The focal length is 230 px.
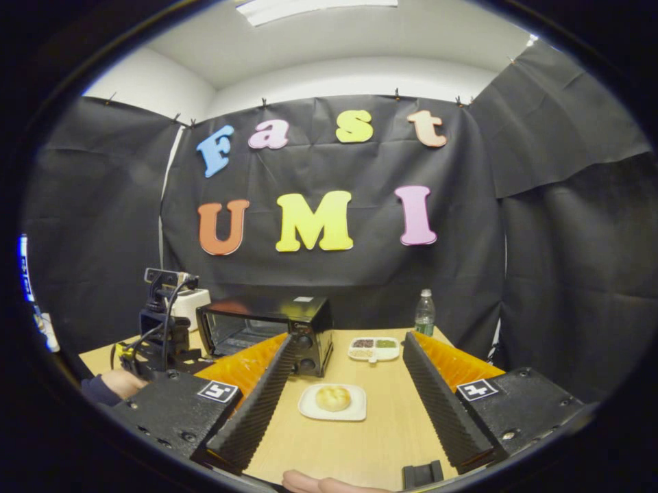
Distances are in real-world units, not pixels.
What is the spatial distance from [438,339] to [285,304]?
50.0 cm

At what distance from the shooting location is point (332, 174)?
3.271 ft

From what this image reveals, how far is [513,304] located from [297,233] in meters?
1.08

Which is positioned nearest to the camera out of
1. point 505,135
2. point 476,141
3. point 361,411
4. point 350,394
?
point 361,411

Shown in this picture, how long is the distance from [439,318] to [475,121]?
126.2cm

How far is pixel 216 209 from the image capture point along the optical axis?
1033 millimetres

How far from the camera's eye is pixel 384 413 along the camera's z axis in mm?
294

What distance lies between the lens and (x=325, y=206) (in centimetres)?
98.7

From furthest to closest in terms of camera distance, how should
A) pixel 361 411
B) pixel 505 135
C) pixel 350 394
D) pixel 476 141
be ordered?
pixel 476 141 → pixel 505 135 → pixel 350 394 → pixel 361 411

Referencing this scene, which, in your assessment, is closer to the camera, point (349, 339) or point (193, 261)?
point (349, 339)

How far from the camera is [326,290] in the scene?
92.9 cm

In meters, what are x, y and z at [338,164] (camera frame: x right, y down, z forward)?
(0.042, -0.451, 0.993)

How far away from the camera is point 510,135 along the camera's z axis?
0.61 meters

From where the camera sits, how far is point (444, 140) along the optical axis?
0.91 metres

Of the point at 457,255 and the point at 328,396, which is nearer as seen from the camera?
the point at 328,396

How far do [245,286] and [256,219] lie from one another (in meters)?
0.37

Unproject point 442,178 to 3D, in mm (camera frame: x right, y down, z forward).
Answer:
(523, -368, 877)

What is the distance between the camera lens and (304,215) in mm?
996

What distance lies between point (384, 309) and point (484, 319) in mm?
516

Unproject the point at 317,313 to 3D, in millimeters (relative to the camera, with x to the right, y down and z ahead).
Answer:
(-31, 184, 503)

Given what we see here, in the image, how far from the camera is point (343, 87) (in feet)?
3.50

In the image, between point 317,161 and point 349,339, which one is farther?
point 317,161

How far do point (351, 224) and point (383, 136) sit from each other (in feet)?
1.84
